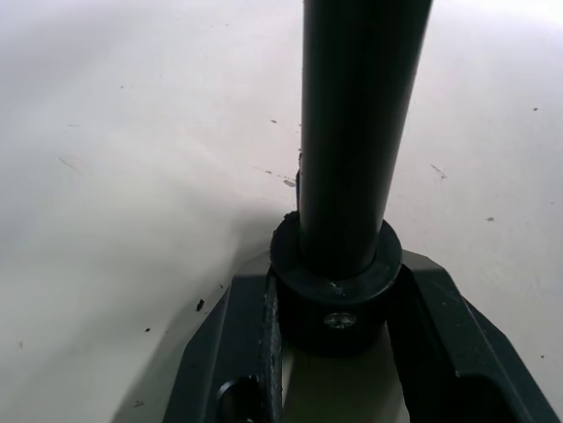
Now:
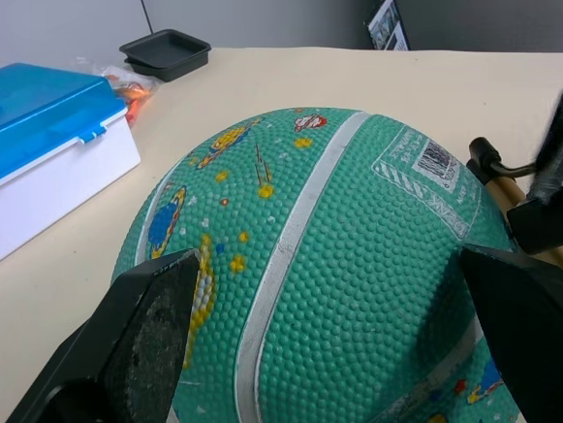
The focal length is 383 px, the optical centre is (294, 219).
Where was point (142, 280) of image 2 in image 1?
on the gripper
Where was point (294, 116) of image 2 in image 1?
out of view
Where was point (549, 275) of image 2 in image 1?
on the gripper
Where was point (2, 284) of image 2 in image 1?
out of view
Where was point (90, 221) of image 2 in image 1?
out of view
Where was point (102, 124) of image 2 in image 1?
out of view
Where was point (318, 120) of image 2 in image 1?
out of view
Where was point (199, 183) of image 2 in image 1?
out of view
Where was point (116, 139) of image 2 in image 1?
out of view
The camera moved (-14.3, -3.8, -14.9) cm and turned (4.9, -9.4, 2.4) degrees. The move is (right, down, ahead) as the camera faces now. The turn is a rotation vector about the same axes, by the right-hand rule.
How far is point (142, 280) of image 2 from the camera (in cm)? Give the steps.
Same point in image 1: it moves with the camera, so can't triangulate
Depth ≈ 7.2 cm
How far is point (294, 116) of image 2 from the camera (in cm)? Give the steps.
Same point in image 1: out of view, so can't triangulate
Depth ≈ 13.1 cm
